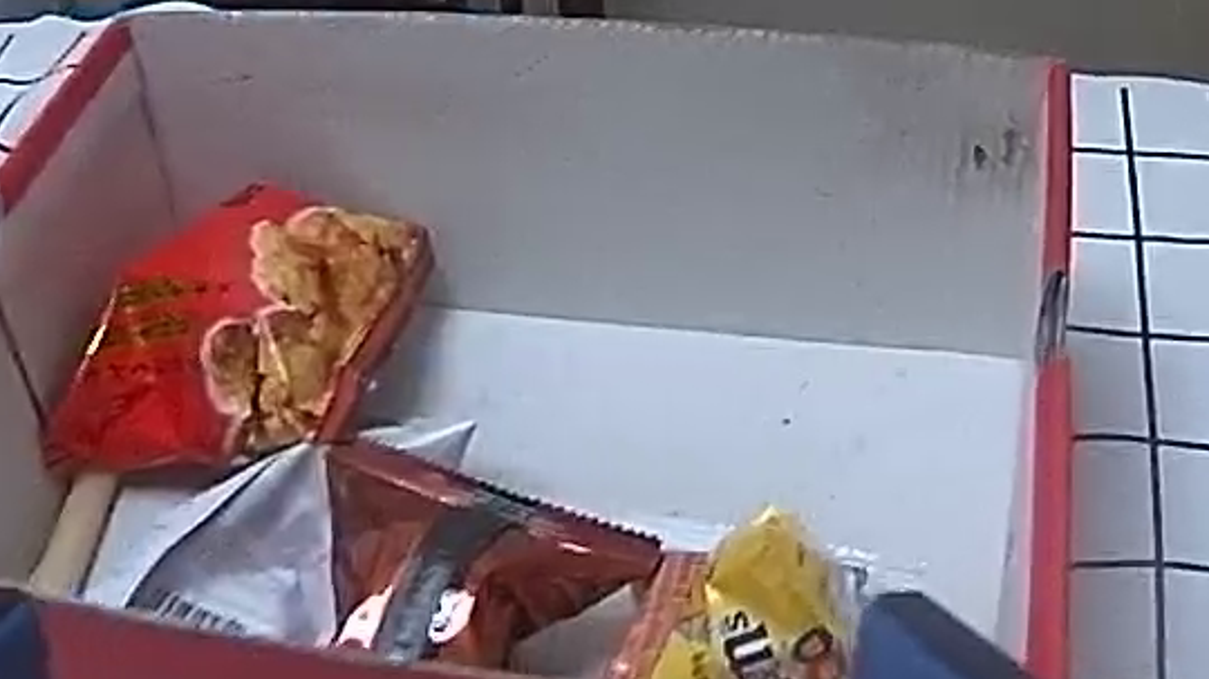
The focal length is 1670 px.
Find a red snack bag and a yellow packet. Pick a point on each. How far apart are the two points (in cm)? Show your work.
Red snack bag: at (249, 330), depth ≈ 45.9 cm
Yellow packet: at (753, 621), depth ≈ 35.7 cm
Gap in the image plane ≈ 13.6 cm
Depth gap = 45.9 - 35.7 = 10.2 cm
Distance = √(gap in the image plane² + depth gap²) = √(13.6² + 10.2²) = 17.0 cm
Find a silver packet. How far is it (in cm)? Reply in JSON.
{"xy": [227, 554], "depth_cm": 42.6}
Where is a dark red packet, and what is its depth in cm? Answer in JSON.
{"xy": [473, 577], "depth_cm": 38.0}
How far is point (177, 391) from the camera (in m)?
0.471
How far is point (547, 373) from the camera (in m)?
0.511
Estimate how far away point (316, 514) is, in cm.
43.8
